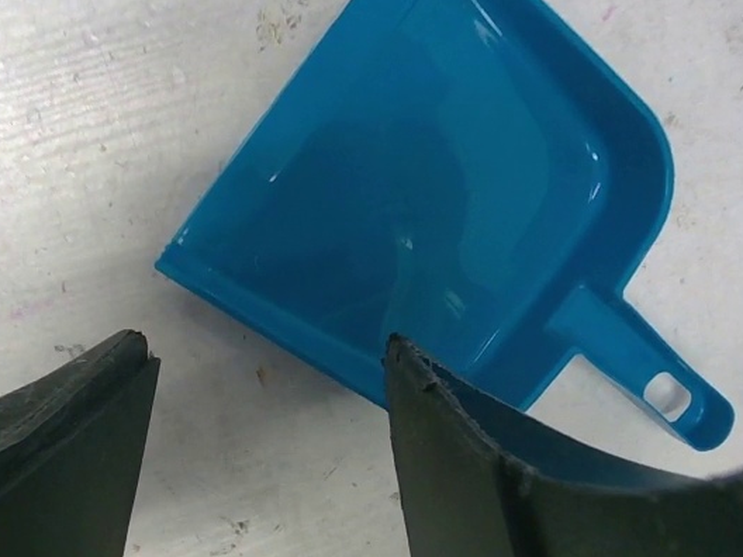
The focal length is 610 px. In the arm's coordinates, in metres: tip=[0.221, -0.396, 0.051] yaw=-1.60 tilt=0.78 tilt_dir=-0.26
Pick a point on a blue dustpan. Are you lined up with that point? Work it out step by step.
Blue dustpan: pixel (435, 204)
Spot straight below the gripper: (246, 320)
Offset right in the image ≈ 0.060 m
Offset up in the image ≈ 0.034 m
Image right, in the arm's axes = (cos(yaw), sin(yaw)) = (cos(-1.60), sin(-1.60)) = (-0.029, -1.000)
Image up, in the arm's axes = (-sin(yaw), cos(yaw)) = (1.000, -0.029)
Move = offset right · image right + offset up · image up = 0.060 · (-0.029, -1.000) + 0.034 · (1.000, -0.029) = (0.032, -0.061) m
New position = tip + move = (0.221, -0.396) + (0.032, -0.061) = (0.253, -0.457) m
Distance to move = √(0.032² + (-0.061)²) = 0.069 m
Lined up (within 0.02 m)? 0.069 ≥ 0.02, so no
